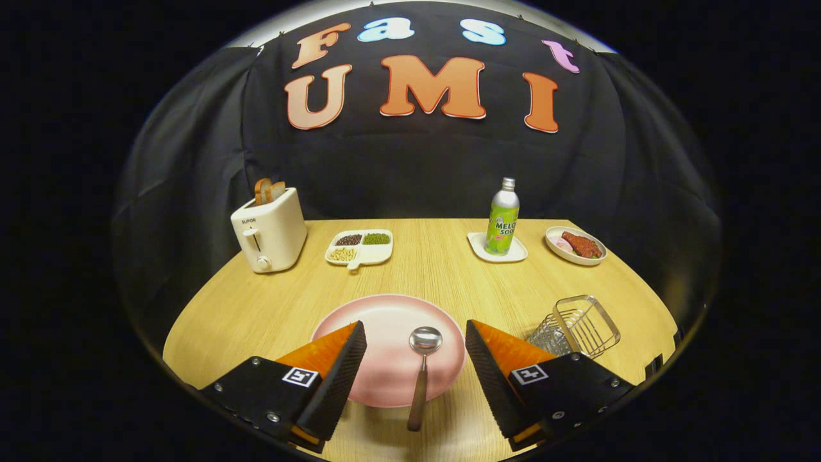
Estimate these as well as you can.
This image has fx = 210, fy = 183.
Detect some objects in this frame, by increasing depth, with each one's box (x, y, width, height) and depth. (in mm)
- pink plate: [312, 295, 154, 112]; 210 mm
- metal spoon: [407, 327, 36, 104]; 245 mm
- white toaster: [230, 187, 77, 86]; 355 mm
- bread slice: [255, 178, 16, 28]; 388 mm
- green soda bottle: [485, 177, 35, 78]; 394 mm
- bread slice: [266, 181, 19, 22]; 408 mm
- fried chicken piece: [562, 232, 40, 26]; 413 mm
- white divided plate: [325, 229, 69, 41]; 448 mm
- white divided plate: [467, 232, 61, 30]; 460 mm

